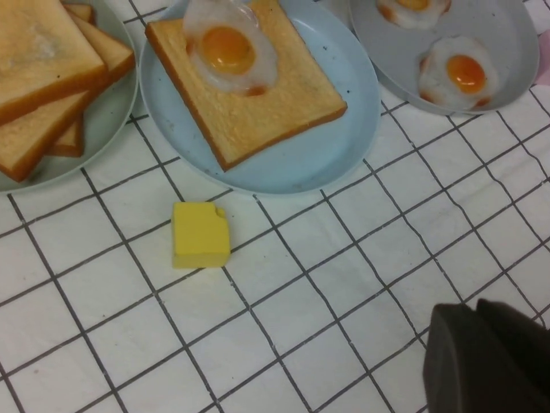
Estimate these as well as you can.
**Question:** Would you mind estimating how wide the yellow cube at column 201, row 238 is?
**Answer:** around 3.5 cm

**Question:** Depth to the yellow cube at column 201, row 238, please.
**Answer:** around 32.3 cm

